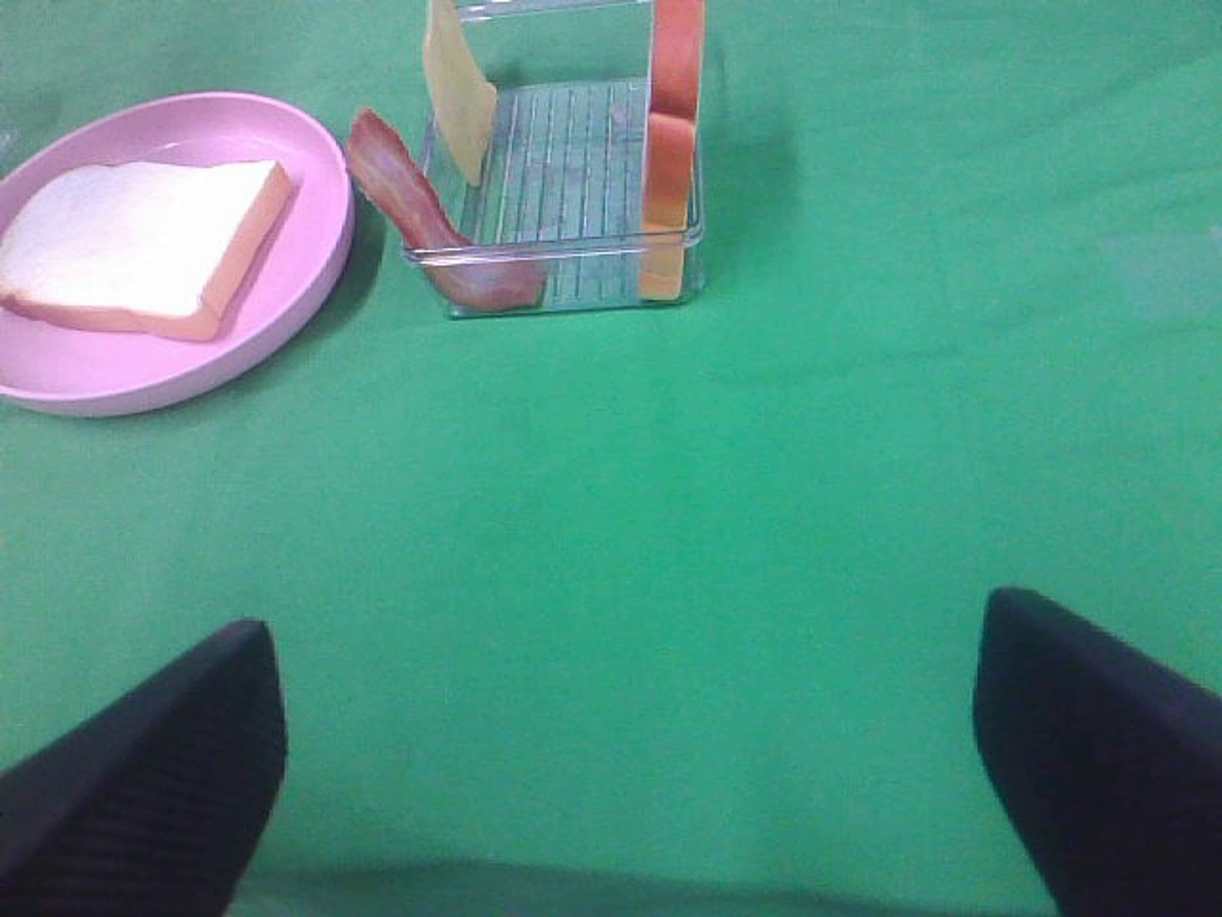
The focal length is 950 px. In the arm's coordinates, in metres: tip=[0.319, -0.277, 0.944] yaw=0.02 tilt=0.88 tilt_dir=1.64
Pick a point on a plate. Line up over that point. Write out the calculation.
Plate: pixel (58, 371)
Spot straight below the gripper: (637, 850)
Error right in the picture: about -0.262 m
Error up in the picture: about 0.210 m
Picture right, in the arm's axes = (cos(yaw), sin(yaw)) = (cos(0.02), sin(0.02)) = (1.000, 0.020)
Picture up, in the arm's axes = (-sin(yaw), cos(yaw)) = (-0.020, 1.000)
Move = error right * picture right + error up * picture up = -0.262 * (1.000, 0.020) + 0.210 * (-0.020, 1.000) = (-0.266, 0.205) m
Goal = tip + move = (0.319, -0.277) + (-0.266, 0.205) = (0.053, -0.072) m
Distance to move = sqrt((-0.266)^2 + 0.205^2) = 0.336 m
Lined up before moving (within 0.02 m)? 0.336 >= 0.02, so no
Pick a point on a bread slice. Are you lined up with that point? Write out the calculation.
Bread slice: pixel (134, 247)
Spot straight below the gripper: (637, 850)
Error right in the picture: about -0.227 m
Error up in the picture: about 0.261 m
Picture right, in the arm's axes = (cos(yaw), sin(yaw)) = (cos(0.02), sin(0.02)) = (1.000, 0.020)
Picture up, in the arm's axes = (-sin(yaw), cos(yaw)) = (-0.020, 1.000)
Move = error right * picture right + error up * picture up = -0.227 * (1.000, 0.020) + 0.261 * (-0.020, 1.000) = (-0.232, 0.256) m
Goal = tip + move = (0.319, -0.277) + (-0.232, 0.256) = (0.087, -0.021) m
Distance to move = sqrt((-0.232)^2 + 0.256^2) = 0.345 m
Lined up (within 0.02 m)? 0.345 >= 0.02, so no
